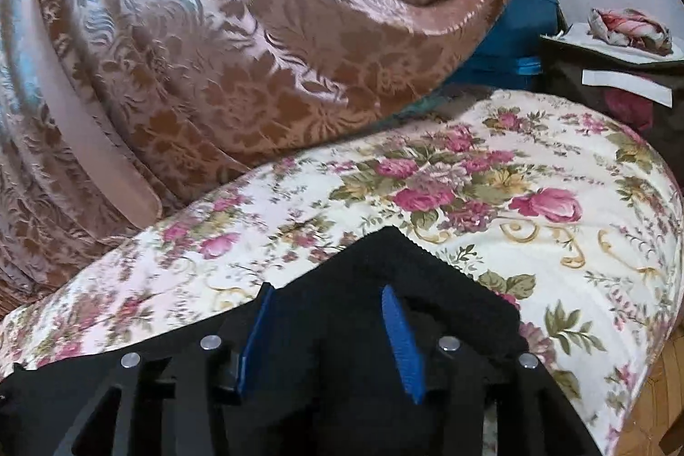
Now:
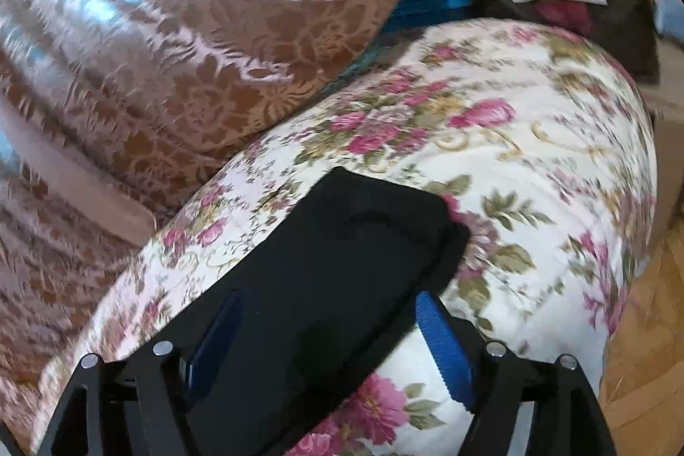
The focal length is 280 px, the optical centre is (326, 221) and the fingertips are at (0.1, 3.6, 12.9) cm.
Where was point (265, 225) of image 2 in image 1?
[282, 261]
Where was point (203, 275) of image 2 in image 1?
[198, 293]
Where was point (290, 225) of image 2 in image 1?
[317, 276]
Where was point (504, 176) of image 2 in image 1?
[568, 287]
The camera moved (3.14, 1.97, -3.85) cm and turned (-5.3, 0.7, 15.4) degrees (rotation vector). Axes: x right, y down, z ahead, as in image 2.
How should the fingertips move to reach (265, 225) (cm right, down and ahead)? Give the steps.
In image 1: (282, 261)
Lens distortion: small
Corrected for the turn = (282, 261) rotated by (5.3, -0.7, -15.4) degrees = (288, 246)
Disparity in x = 288 - 265 = 23 px
Pixels from centre = 288 - 326 = -38 px
Depth = (focal length * move right - pixels from centre * move ahead) / disparity = (280 * 3.14 - (-38) * (-3.85)) / 23 = (879.2 - 146.3) / 23 = 732.9 / 23 = 31.9 cm
Right of the camera = (x - centre x) * depth / focal length = (265 - 326) * 31.9 / 280 = -6.9 cm
Down from the camera = (y - centre y) * depth / focal length = (225 - 221) * 31.9 / 280 = 0.5 cm
Offset = (right, down, depth) - fingertips = (-6.9, 0.5, 31.9) - (0.1, 3.6, 12.9) = (-7.0, -3.1, 19.0) cm
Between the fingers? no
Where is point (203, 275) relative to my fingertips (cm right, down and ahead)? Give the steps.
In image 1: (198, 293)
Lens distortion: too large to triangulate
Estimated depth ≈ 31.5 cm
Right of the camera ≈ -15.0 cm
Down from the camera ≈ 6.7 cm
Offset = (right, down, depth) - fingertips = (-15.0, 6.7, 31.5) - (0.1, 3.6, 12.9) = (-15.1, 3.1, 18.6) cm
Between the fingers? no
